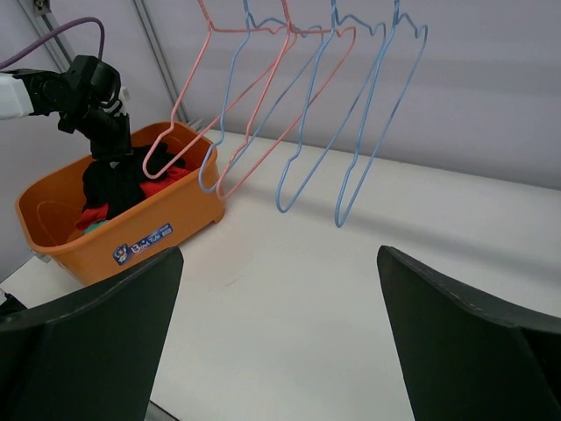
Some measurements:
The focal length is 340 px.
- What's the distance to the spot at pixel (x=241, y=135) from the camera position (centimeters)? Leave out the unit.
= 106.0
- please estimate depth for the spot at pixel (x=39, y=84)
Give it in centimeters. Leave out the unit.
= 49.5
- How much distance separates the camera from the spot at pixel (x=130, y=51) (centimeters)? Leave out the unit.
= 96.8
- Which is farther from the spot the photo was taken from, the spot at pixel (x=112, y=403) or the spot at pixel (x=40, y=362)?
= spot at pixel (x=112, y=403)
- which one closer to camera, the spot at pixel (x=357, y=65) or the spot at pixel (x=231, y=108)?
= spot at pixel (x=357, y=65)
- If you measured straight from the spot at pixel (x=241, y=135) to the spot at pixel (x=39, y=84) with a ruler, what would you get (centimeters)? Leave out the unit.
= 61.3
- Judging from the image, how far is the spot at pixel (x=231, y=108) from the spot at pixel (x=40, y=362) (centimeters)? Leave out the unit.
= 105.3
